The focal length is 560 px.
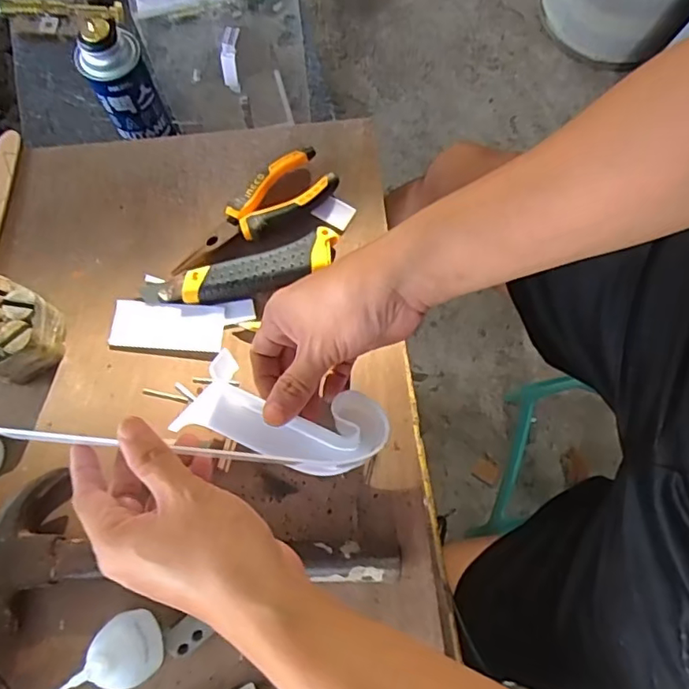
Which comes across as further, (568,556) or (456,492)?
(456,492)

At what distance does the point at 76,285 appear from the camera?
480 millimetres

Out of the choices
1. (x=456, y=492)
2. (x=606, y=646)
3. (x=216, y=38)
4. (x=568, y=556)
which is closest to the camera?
(x=606, y=646)

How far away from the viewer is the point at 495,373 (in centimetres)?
124.6

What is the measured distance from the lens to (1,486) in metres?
0.435

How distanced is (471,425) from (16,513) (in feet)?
3.131

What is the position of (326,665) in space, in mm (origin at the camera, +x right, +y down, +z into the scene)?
(-8, 144, 253)

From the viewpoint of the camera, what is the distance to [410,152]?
4.522 feet

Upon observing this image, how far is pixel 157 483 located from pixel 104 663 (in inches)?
4.83

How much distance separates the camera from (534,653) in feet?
1.559

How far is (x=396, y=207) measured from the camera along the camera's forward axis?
0.792 metres

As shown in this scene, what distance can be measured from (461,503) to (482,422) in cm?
17.7

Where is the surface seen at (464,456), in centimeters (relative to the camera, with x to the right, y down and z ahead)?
(25.4, 23.6, 118.9)

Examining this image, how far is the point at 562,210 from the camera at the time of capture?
329 millimetres

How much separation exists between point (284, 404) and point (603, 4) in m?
1.371

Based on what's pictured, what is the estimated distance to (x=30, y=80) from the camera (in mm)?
760

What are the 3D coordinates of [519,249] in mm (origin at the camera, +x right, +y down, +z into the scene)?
(105, -57, 339)

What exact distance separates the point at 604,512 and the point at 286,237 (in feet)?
1.182

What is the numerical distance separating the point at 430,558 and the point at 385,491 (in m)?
0.058

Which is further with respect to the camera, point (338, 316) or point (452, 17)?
point (452, 17)

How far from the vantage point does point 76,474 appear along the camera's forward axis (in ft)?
1.116

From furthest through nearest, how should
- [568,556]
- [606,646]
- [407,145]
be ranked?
[407,145] → [568,556] → [606,646]

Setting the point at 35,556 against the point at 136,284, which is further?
the point at 136,284
